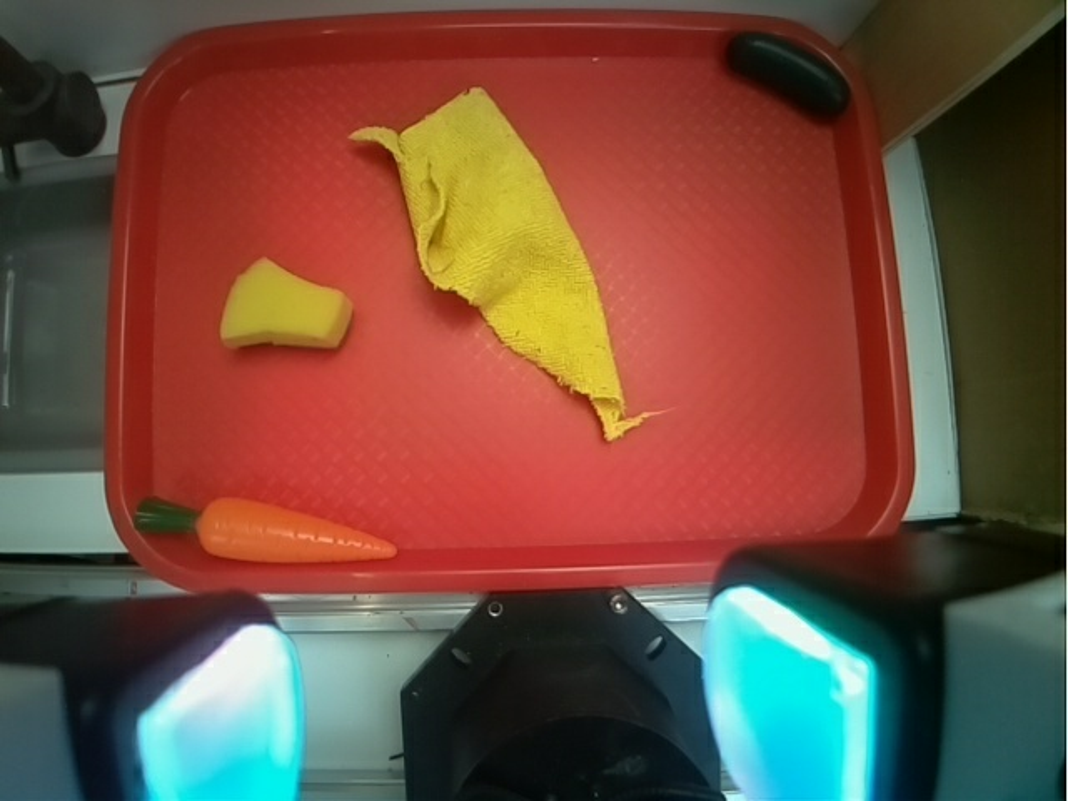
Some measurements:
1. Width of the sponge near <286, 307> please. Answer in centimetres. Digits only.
3.9
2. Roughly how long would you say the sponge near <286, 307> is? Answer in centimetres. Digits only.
6.6
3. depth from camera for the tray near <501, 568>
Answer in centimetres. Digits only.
26.7
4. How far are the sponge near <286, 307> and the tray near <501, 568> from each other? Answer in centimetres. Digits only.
17.0
